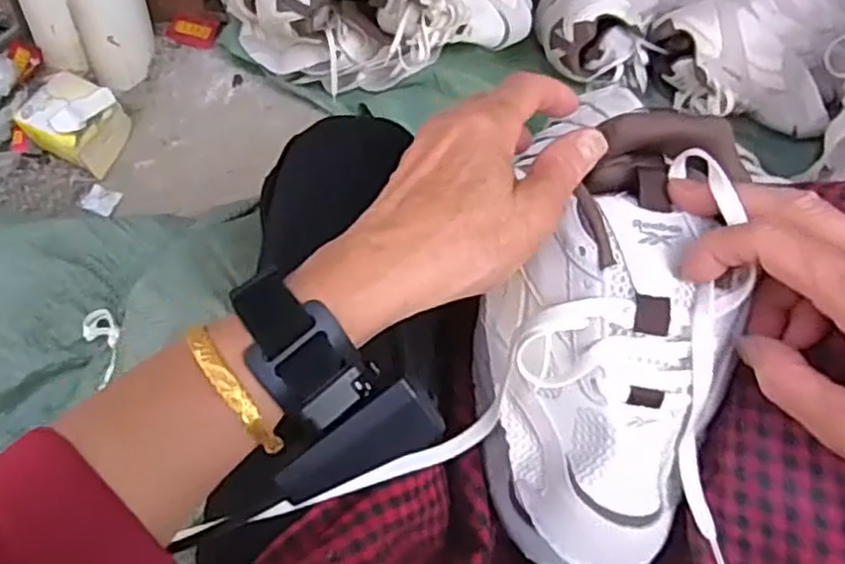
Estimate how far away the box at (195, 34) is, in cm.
116.8
